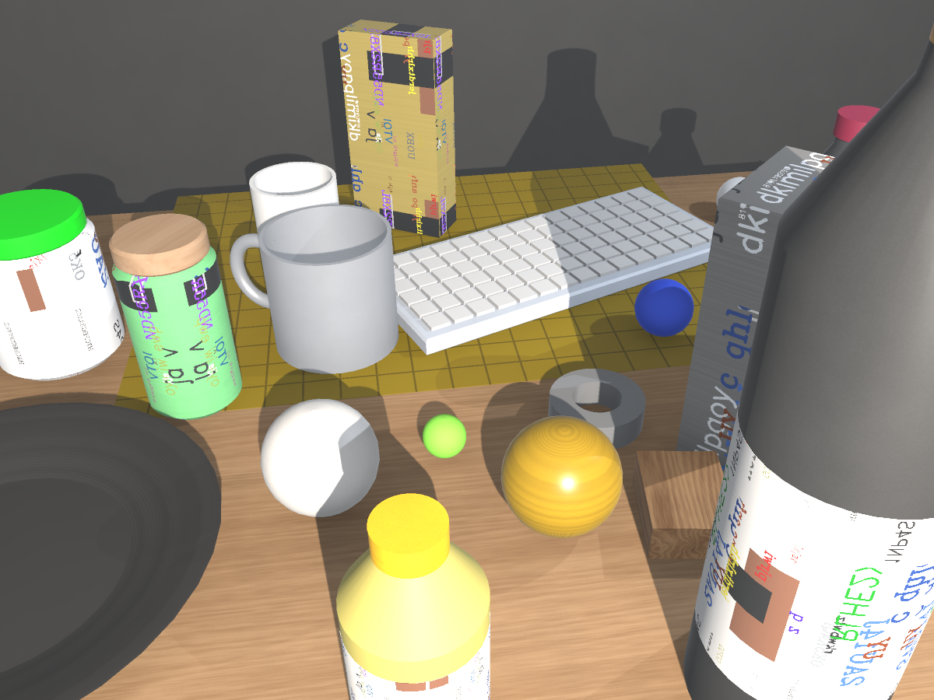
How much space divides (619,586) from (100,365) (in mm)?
401

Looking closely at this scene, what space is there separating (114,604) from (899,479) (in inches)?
14.54

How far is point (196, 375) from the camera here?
0.55 meters

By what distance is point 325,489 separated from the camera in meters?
0.46

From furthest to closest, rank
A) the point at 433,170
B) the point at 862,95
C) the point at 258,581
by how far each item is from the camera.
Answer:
the point at 862,95 > the point at 433,170 > the point at 258,581

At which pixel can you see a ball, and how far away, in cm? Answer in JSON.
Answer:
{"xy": [561, 477], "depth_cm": 44.2}

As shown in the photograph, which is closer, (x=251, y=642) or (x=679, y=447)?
(x=251, y=642)

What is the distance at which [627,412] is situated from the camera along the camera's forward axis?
0.54 metres

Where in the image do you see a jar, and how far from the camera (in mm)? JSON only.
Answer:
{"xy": [53, 288], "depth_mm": 568}

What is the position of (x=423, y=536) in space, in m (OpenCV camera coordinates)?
(-0.016, 0.067, 0.308)

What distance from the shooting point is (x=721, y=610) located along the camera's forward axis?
0.35m

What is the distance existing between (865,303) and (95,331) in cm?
51.8

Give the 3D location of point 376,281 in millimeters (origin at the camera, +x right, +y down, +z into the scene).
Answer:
(-62, -46, 587)

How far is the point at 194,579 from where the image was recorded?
43.4cm

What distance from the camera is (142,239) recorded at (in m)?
0.51

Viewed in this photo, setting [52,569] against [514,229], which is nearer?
[52,569]

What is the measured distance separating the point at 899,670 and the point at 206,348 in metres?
0.41

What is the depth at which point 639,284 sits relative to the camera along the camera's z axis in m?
0.70

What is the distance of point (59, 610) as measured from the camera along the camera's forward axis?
0.44 m
